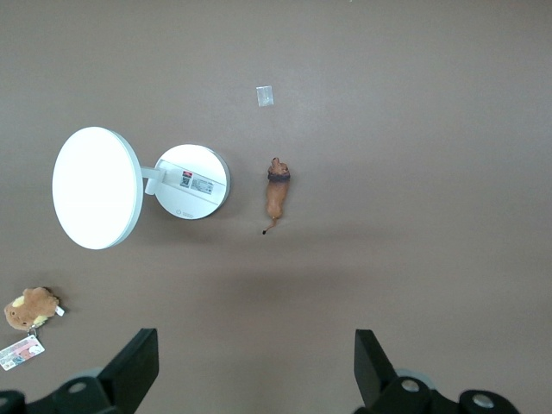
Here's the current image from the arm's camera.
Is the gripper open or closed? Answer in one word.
Open

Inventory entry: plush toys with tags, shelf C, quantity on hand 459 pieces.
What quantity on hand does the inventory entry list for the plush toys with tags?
459 pieces

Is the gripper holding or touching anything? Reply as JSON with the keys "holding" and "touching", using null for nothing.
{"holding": null, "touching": null}

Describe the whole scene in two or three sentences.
A white object made of two round discs joined by a short arm lies on a plain greyish-brown surface, with a small brown animal-like toy to its right and a small clear or whitish square above. A brown and yellowish plush with a paper tag sits at the left edge. Two black gripper fingers reach in from the bottom of the view.

What distance separates the point at x=486, y=302 from the camera? Report lengths in m.
0.572 m.

What's the camera's distance to the brown plush at x=30, y=309? Report lengths in m.
0.562 m.

